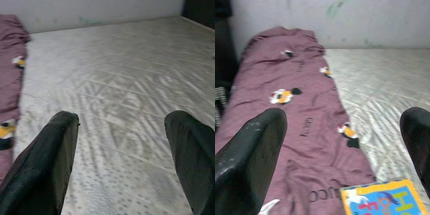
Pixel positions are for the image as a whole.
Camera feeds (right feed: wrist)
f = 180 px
Depth of the point at <384, 179> minus depth of the book at <384, 199> (cm)? Reply in plain English. Answer: Just about 6.4 centimeters.
Is the point at <265, 76> nearer the camera than the point at <244, 150>, or is it the reverse? Reply in plain English. Answer: The point at <244, 150> is nearer.
The point at <390, 98> and the point at <381, 116>: which one is nearer to the camera? Reply in plain English. Answer: The point at <381, 116> is closest.
Let me know the depth of the point at <294, 114>. (Unit: cm) Reply in plain English. Answer: The depth is 64.9 centimeters.
How far off is the point at <375, 112> from whoever took this picture (cm)? Reply in plain English. Answer: I'd say 69.2 centimeters.
